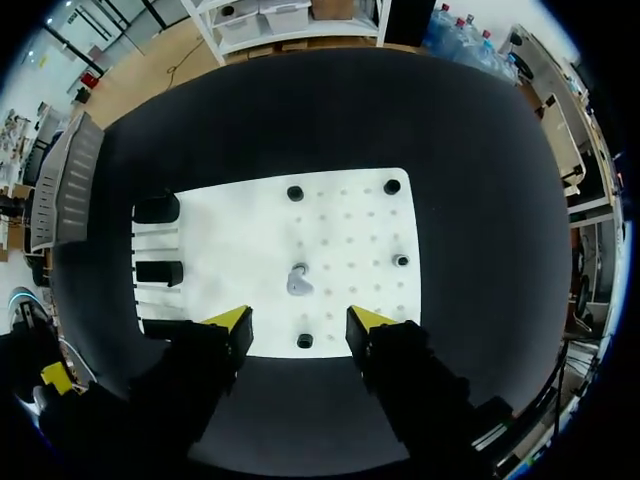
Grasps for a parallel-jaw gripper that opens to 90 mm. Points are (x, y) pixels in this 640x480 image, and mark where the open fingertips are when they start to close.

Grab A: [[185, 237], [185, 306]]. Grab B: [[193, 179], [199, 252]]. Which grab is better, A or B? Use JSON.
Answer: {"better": "A", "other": "misses"}

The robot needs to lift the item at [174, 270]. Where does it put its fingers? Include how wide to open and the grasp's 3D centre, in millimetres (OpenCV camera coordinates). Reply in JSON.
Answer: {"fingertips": [[181, 242], [189, 301]], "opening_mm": 54, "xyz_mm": [-111, 35, 167]}

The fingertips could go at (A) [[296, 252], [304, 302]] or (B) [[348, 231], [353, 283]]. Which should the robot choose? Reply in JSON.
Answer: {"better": "A", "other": "misses"}

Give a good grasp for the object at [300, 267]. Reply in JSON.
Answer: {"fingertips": [[277, 275], [327, 275]]}

